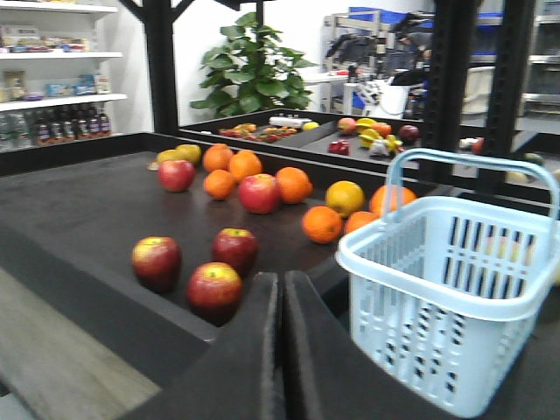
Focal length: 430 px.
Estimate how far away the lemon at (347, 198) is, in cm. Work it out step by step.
Actual size ≈ 8.4 cm
Edge pixels: (330, 186), (360, 208)
Size in the image = √((360 − 330)² + (208 − 186)²) = 37 px
Distance = focal length × actual size ÷ size in the image = 430 × 8.4 ÷ 37 = 97.6 cm
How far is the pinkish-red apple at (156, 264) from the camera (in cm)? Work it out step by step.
Actual size ≈ 7.1 cm
Edge pixels: (132, 264), (180, 264)
Size in the image = 180 − 132 = 48 px
Distance = focal length × actual size ÷ size in the image = 430 × 7.1 ÷ 48 = 63.6 cm
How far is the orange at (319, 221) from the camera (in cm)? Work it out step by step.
Actual size ≈ 7.6 cm
Edge pixels: (308, 210), (336, 238)
Size in the image = √((336 − 308)² + (238 − 210)²) = 40 px
Distance = focal length × actual size ÷ size in the image = 430 × 7.6 ÷ 40 = 81.7 cm
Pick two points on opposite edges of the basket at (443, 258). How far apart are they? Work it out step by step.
Actual size ≈ 21.3 cm
Edge pixels: (377, 219), (537, 315)
Size in the image = √((537 − 377)² + (315 − 219)²) = 187 px
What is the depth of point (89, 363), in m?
0.614
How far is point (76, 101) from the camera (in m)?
3.017
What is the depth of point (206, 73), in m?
3.337
